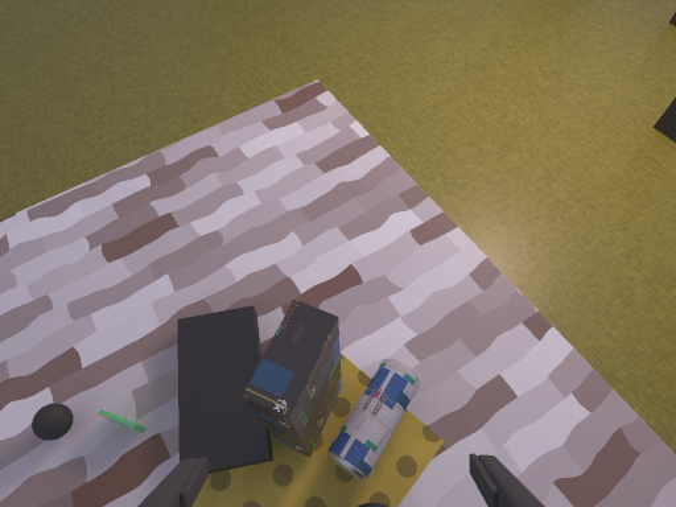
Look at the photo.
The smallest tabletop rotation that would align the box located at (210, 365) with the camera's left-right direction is 79 deg.
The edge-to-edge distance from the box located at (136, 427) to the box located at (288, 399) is 16.7 cm.
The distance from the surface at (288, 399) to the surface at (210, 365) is 25.7 cm.
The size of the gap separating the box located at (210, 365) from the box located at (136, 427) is 4.8 cm.
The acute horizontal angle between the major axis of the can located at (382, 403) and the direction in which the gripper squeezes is 56 deg.
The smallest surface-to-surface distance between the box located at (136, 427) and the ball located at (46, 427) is 3.7 cm.
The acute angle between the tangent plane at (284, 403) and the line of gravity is 90 deg.
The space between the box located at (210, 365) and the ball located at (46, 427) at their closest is 13.1 cm.
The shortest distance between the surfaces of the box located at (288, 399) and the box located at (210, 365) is 0.9 cm.
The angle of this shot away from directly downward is 31 deg.
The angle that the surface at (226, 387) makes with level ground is 0 deg.
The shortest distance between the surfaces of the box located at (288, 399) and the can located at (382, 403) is 1.8 cm.
